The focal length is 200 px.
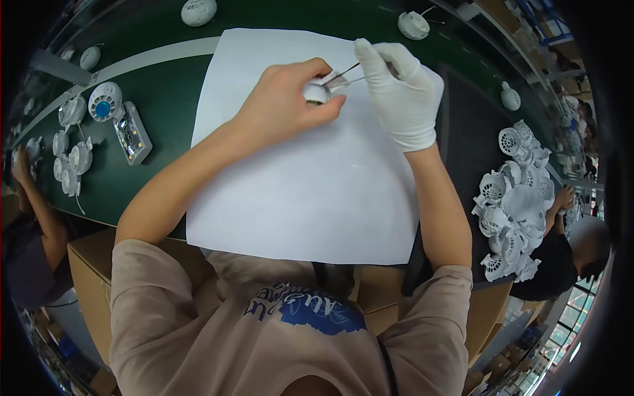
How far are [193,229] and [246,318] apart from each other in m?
0.149

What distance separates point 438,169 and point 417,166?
2.8cm

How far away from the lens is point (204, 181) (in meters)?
0.203

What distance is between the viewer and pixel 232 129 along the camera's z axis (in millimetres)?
189

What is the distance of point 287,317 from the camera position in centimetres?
21.9

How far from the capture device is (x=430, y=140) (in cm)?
18.7

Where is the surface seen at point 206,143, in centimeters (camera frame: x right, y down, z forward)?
(-11.0, -6.3, 19.1)

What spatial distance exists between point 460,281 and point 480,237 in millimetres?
194

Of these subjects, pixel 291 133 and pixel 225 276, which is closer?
pixel 291 133

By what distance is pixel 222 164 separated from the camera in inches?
7.73

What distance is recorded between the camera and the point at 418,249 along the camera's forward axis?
302 mm

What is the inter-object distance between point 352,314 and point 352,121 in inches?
10.67

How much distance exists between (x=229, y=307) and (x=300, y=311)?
0.334 ft

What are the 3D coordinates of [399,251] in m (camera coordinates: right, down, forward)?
(0.151, 0.082, 0.310)

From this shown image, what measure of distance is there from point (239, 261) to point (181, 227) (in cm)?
19.6

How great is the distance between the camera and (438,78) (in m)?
0.137

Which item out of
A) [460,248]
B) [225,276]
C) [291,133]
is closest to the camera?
[291,133]

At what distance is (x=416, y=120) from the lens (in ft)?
0.545

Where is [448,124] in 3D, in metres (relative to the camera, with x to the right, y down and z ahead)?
(0.233, -0.129, 0.263)

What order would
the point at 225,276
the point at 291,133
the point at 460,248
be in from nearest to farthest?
the point at 291,133, the point at 460,248, the point at 225,276

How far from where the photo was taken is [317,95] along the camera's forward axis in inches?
7.58
